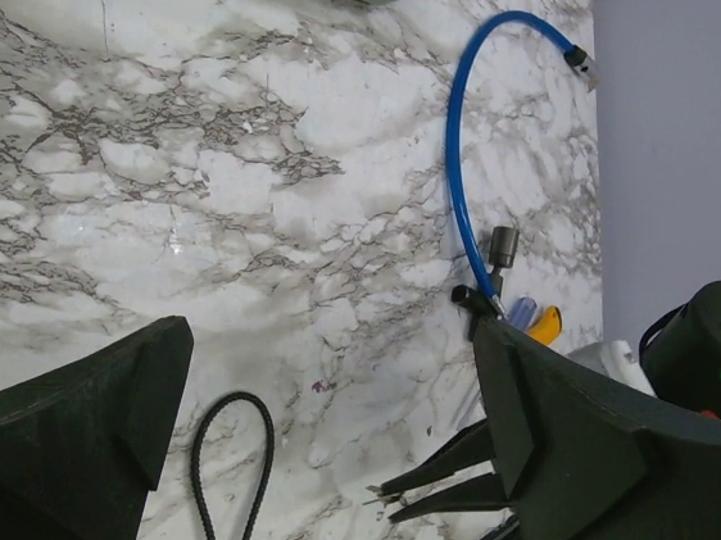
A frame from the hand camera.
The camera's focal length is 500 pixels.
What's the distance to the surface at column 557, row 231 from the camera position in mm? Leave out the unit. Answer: 686
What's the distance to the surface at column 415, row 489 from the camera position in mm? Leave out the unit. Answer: 316
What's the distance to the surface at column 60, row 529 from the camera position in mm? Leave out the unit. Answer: 85
